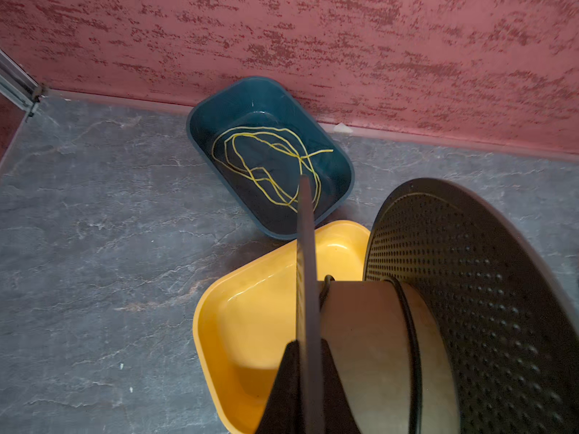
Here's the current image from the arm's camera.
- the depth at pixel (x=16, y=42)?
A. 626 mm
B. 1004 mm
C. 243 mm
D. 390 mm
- D
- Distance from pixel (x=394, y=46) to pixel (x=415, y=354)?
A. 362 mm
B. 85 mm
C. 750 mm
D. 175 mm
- A
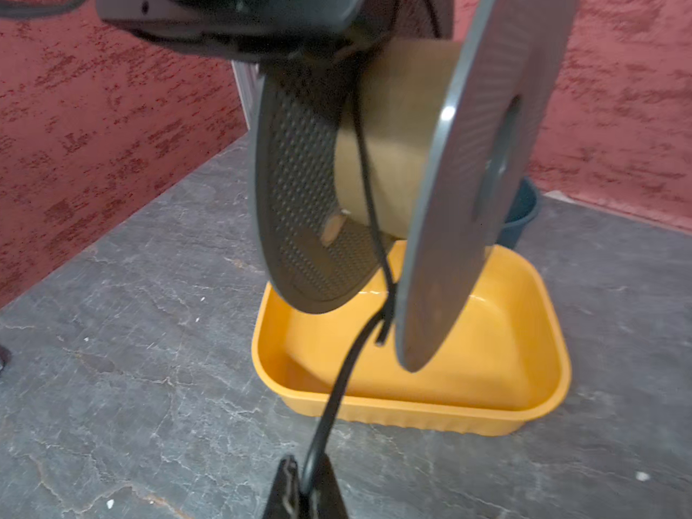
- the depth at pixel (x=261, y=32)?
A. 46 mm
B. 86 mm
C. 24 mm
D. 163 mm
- B
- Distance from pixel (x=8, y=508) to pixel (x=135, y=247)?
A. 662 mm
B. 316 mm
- B
